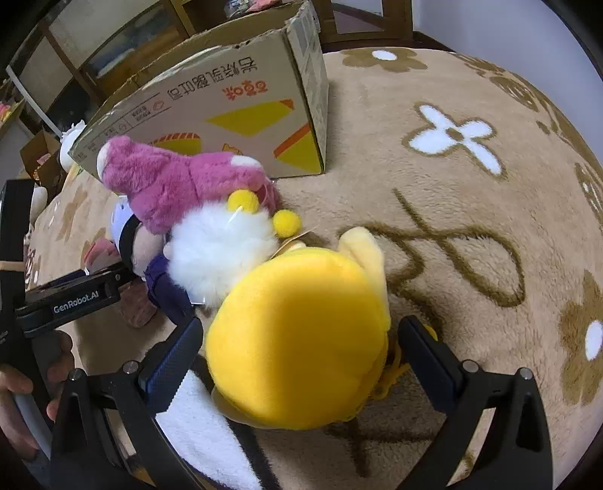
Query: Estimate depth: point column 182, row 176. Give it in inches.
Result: 4.1
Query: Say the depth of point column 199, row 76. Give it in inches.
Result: 3.5
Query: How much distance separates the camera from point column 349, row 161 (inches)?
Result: 6.5
